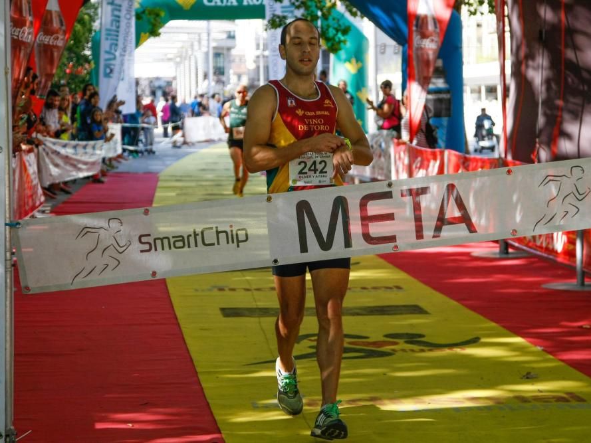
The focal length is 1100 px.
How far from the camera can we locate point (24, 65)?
474 inches

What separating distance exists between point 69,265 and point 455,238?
193cm

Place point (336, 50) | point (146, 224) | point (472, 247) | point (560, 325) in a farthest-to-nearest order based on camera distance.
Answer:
point (336, 50) > point (472, 247) > point (560, 325) > point (146, 224)

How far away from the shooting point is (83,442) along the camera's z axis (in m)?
5.24

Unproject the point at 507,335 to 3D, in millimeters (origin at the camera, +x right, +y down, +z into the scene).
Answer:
(1505, 811, 7781)

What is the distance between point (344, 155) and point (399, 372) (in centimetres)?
199

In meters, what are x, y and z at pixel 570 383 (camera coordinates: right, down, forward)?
(1.59, 0.94, 6.34)

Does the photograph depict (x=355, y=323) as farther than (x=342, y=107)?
Yes

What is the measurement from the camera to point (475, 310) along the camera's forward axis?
8.88m

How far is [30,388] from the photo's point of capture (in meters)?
6.29

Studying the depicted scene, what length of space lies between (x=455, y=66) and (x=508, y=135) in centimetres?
663

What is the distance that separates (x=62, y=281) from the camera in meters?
4.91

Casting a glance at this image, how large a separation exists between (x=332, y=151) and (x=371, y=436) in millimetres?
1384

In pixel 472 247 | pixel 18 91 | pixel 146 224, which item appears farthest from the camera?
pixel 472 247

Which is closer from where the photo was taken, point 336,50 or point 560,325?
point 560,325

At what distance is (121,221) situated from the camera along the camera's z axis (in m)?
5.02

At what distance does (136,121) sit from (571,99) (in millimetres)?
25802

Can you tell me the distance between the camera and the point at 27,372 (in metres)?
6.69

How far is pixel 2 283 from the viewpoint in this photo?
453cm

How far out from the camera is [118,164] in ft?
104

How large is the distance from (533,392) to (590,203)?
117 cm

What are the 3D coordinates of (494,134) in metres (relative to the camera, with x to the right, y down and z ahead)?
(6.58, -2.88, 36.28)

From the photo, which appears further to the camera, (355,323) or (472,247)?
(472,247)
